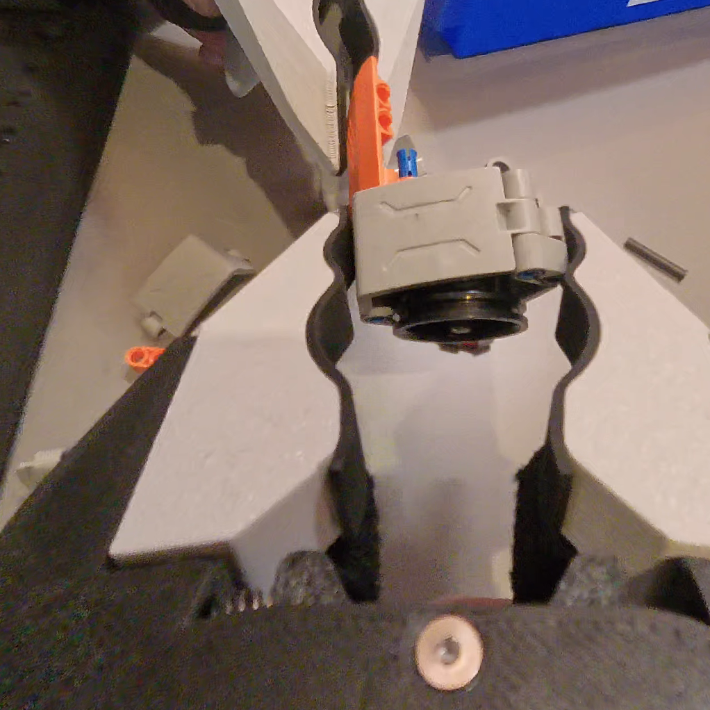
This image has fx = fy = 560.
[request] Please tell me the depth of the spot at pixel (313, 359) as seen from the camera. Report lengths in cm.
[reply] approx. 9.0 cm
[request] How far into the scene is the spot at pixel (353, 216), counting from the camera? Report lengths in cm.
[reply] approx. 11.7 cm
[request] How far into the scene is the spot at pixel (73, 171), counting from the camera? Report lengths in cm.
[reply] approx. 25.4 cm
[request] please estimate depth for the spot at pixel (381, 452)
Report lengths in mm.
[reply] approx. 216 mm
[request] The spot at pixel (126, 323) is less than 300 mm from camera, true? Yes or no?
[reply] yes
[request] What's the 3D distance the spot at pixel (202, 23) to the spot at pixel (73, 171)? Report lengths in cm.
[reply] approx. 10.3 cm
